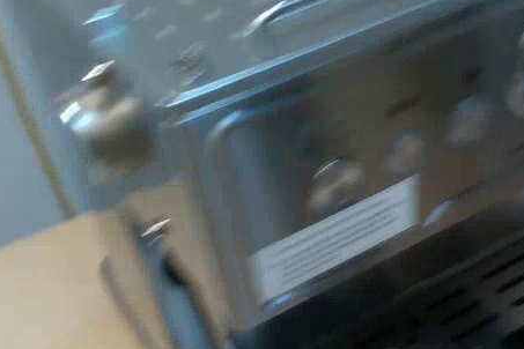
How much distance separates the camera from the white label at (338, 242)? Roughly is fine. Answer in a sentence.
From where the picture was taken, the white label at (338, 242) is about 0.26 meters away.
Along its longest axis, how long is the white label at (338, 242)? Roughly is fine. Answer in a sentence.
The estimate for the length of the white label at (338, 242) is 0.07 meters.
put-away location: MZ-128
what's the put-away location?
MZ-128
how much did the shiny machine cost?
i can't tell its price from the photo.
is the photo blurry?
yes, it's quite blurry
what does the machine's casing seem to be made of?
shiny metal, maybe stainless steel
